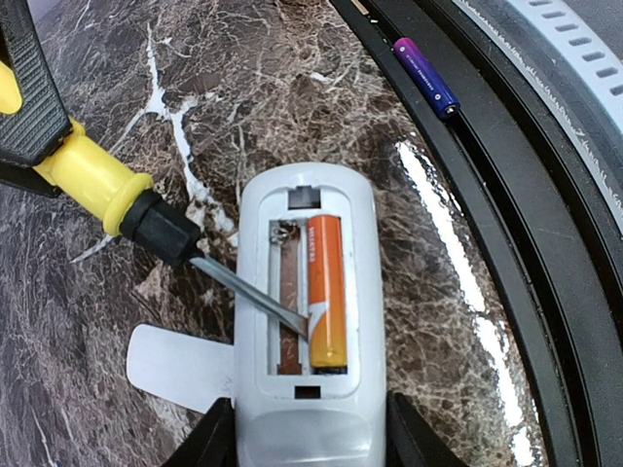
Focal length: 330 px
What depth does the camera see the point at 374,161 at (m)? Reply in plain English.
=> 0.121m from the camera.
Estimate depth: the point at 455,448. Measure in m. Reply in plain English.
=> Close to 0.085m.
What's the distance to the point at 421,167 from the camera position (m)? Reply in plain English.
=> Estimated at 0.115m.
